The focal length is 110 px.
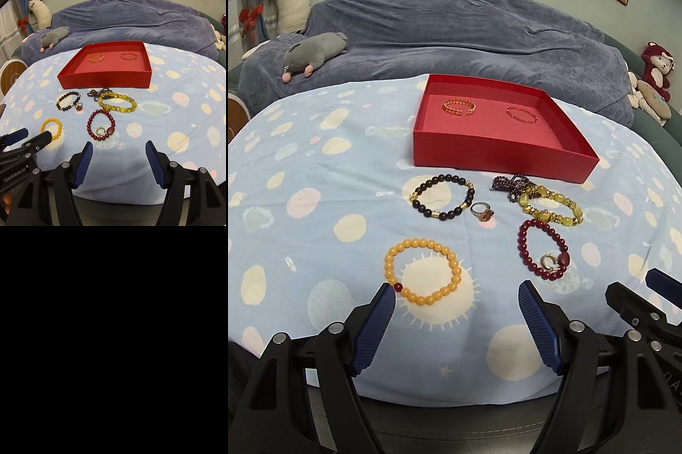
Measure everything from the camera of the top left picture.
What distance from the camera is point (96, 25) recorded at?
38.31 inches

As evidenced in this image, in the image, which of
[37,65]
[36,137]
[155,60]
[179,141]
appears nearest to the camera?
[36,137]

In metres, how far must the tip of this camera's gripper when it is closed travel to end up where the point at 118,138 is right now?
0.060

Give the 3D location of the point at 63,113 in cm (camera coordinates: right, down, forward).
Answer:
(-11.9, 0.0, 23.9)

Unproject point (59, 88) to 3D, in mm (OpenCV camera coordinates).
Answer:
(-166, -75, 297)

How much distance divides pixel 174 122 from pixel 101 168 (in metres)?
0.161

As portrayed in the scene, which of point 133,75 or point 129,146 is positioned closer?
point 129,146

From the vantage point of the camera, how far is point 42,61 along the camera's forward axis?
1.704 ft

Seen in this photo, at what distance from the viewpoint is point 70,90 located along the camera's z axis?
0.284m

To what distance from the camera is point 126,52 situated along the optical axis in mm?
388

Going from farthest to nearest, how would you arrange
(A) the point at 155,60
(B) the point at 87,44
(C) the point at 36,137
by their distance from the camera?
(B) the point at 87,44
(A) the point at 155,60
(C) the point at 36,137

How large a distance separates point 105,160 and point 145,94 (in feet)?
0.557

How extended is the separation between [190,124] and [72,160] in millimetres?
219

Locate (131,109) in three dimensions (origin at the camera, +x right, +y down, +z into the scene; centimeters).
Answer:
(3.8, -0.8, 21.8)

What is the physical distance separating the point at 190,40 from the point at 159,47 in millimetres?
666

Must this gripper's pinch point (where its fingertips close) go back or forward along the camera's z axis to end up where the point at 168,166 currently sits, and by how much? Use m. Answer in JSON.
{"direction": "back", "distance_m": 0.060}

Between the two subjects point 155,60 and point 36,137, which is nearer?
point 36,137

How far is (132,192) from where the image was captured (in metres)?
0.131

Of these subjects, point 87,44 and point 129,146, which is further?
point 87,44

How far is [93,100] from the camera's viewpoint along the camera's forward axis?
0.814 feet

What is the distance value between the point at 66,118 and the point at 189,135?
0.862 feet

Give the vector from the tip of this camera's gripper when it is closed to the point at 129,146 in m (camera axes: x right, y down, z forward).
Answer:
(0.019, 0.016, 0.049)

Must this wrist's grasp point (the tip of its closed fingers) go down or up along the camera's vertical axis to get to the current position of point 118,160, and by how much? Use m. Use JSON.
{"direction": "down", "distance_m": 0.036}

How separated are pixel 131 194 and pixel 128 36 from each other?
0.998 m

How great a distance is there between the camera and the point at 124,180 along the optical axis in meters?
0.143

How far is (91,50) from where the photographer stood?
1.324 feet

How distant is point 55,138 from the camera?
0.655 ft
